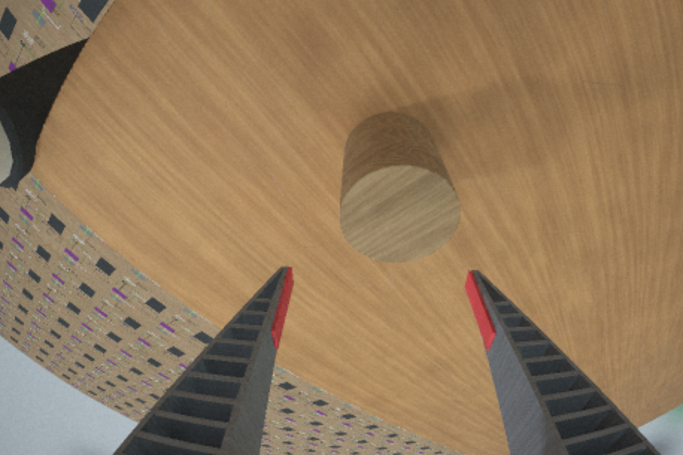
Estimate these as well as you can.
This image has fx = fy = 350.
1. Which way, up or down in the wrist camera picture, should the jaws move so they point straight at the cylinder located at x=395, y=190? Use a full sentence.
In image space, the end effector points at the cylinder located at x=395, y=190 after moving up.
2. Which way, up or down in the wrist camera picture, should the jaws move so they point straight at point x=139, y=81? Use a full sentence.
In image space, the end effector points at point x=139, y=81 after moving up.
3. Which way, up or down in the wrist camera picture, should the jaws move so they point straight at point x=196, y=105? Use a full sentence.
In image space, the end effector points at point x=196, y=105 after moving up.
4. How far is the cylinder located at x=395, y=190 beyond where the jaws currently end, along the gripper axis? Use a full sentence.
The approach depth from the fingertips to the cylinder located at x=395, y=190 is about 25 millimeters.
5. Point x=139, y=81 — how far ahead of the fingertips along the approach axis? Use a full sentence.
The approach-axis offset between the TCP and point x=139, y=81 is 80 millimeters.
